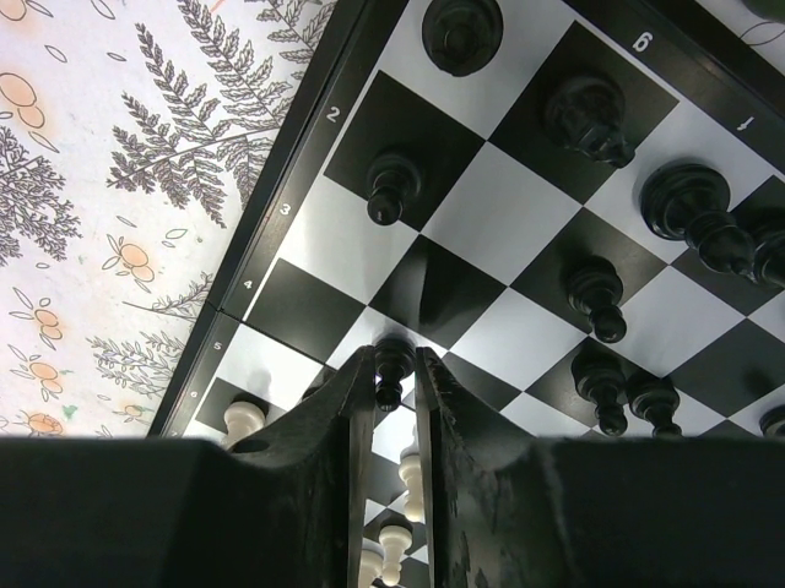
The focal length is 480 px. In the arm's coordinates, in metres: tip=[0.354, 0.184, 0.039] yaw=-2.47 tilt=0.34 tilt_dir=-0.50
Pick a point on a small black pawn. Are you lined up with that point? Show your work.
Small black pawn: pixel (595, 288)
Going straight down, the gripper lands at: (394, 351)
Offset right in the picture ≈ 0.057 m
Offset up in the picture ≈ 0.028 m
Picture right, in the arm's axes = (cos(yaw), sin(yaw)) = (cos(-2.47), sin(-2.47)) = (-0.783, -0.622)
Picture up, in the arm's axes = (-sin(yaw), cos(yaw)) = (0.622, -0.783)
Move = offset right · picture right + offset up · picture up = 0.057 · (-0.783, -0.622) + 0.028 · (0.622, -0.783) = (-0.027, -0.057) m
Goal = tip + move = (0.354, 0.184) + (-0.027, -0.057) = (0.327, 0.127) m
Length of the move = √((-0.027)² + (-0.057)²) = 0.063 m
Lined up (within 0.02 m)? 0.063 ≥ 0.02, so no
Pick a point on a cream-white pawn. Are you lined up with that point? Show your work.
Cream-white pawn: pixel (394, 538)
Going straight down, the gripper lands at: (394, 351)
Offset right in the picture ≈ -0.003 m
Offset up in the picture ≈ -0.120 m
Picture right, in the arm's axes = (cos(yaw), sin(yaw)) = (cos(-2.47), sin(-2.47)) = (-0.783, -0.622)
Picture up, in the arm's axes = (-sin(yaw), cos(yaw)) = (0.622, -0.783)
Move = offset right · picture right + offset up · picture up = -0.003 · (-0.783, -0.622) + (-0.120) · (0.622, -0.783) = (-0.072, 0.096) m
Goal = tip + move = (0.354, 0.184) + (-0.072, 0.096) = (0.282, 0.280) m
Length of the move = √((-0.072)² + 0.096²) = 0.120 m
Lined up (within 0.02 m)? 0.120 ≥ 0.02, so no
